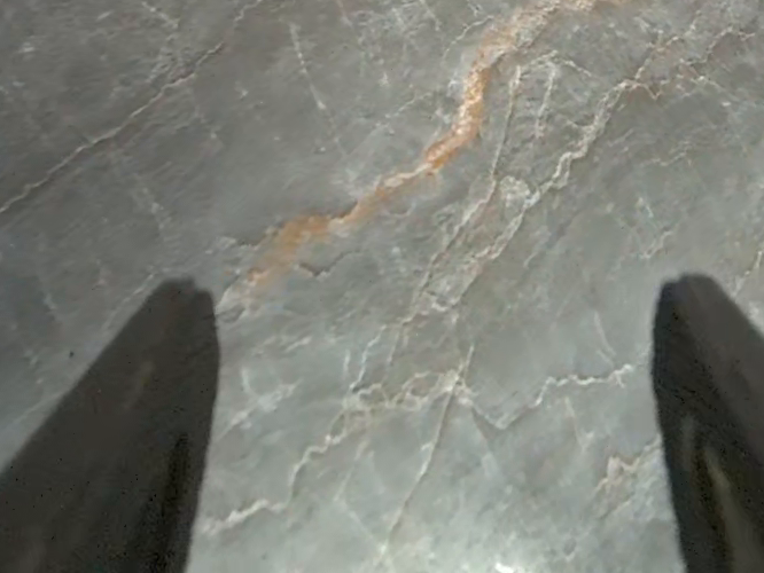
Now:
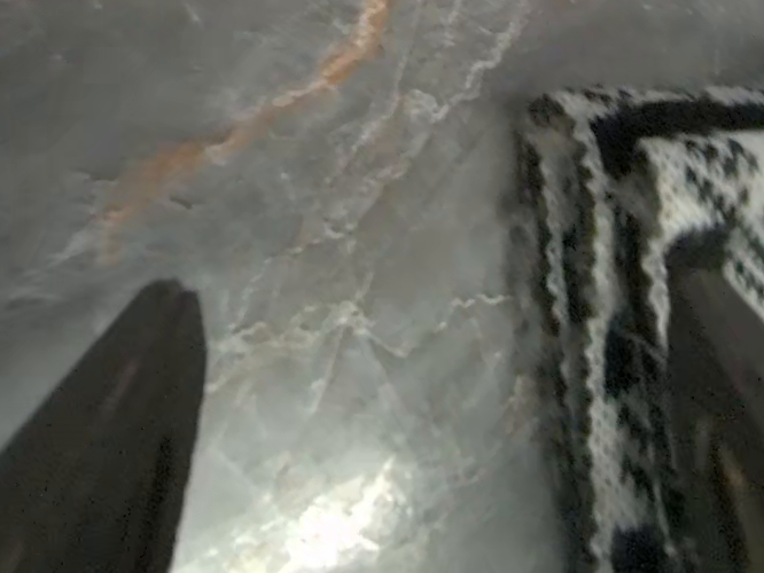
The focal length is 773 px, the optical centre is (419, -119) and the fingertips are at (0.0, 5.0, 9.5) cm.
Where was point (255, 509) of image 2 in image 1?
[373, 559]
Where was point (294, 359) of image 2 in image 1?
[405, 421]
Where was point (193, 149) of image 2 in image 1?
[319, 221]
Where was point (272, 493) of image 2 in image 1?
[387, 545]
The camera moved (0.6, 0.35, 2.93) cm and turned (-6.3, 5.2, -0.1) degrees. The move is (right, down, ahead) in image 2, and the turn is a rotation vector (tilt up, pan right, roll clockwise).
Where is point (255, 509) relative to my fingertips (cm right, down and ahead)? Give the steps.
Match in image 1: (373, 559)
Lens distortion: small
With the camera's turn undone = (373, 559) rotated by (6.3, -5.2, 0.1) degrees = (308, 426)
Disparity in y = 426 - 509 = -83 px
Pixels from centre = 426 - (-119) = 545 px
Depth = (focal length * move down - pixels from centre * move ahead) / disparity = (773 * 0.35 - 545 * 2.93) / (-83) = (270.55 - 1596.85) / (-83) = -1326.3 / (-83) = 16.0 cm
Right of the camera ~ -3.4 cm
Down from the camera ~ 12.2 cm
From the fingertips = (right, down, depth) - fingertips = (-3.4, 12.2, 16.0) - (0.0, 5.0, 9.5) = (-3.4, 7.2, 6.5) cm
Between the fingers? no
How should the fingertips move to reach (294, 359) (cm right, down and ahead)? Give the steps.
Match in image 1: (405, 421)
Lens distortion: small, but non-square pixels can throw off triangulation
Depth ~ 16.3 cm
Right of the camera ~ -2.7 cm
Down from the camera ~ 9.5 cm
From the fingertips = (right, down, depth) - fingertips = (-2.7, 9.5, 16.3) - (0.0, 5.0, 9.5) = (-2.7, 4.5, 6.8) cm
Between the fingers? no
